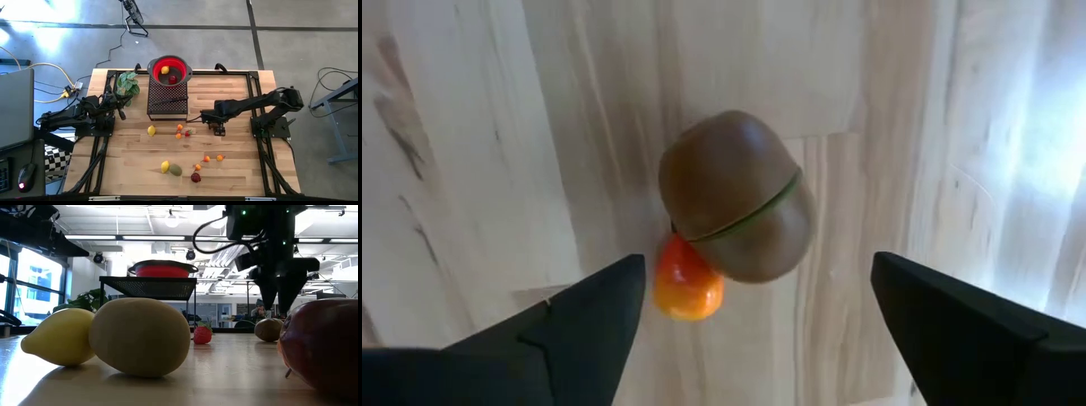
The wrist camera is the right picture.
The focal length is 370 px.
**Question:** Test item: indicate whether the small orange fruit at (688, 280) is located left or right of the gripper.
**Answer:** left

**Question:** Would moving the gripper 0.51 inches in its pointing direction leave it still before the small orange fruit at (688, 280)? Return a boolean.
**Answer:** true

